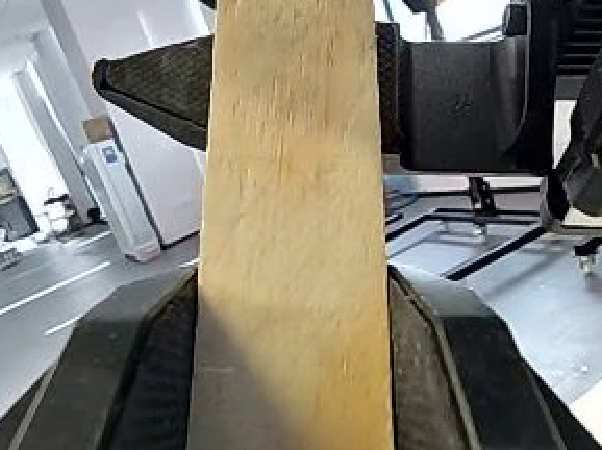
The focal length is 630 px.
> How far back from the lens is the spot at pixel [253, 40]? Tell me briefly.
About 10.4 cm from the camera.
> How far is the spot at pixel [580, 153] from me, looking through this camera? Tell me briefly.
7.8 cm, roughly.
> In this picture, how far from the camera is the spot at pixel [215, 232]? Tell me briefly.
It's about 9.2 cm away.
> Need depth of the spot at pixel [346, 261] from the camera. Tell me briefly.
I'd say 9.0 cm.
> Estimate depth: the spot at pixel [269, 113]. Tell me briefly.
9.9 cm.
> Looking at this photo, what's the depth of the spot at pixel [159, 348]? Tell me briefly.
Somewhere near 7.3 cm.
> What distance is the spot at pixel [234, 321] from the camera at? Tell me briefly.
Depth: 8.7 cm.
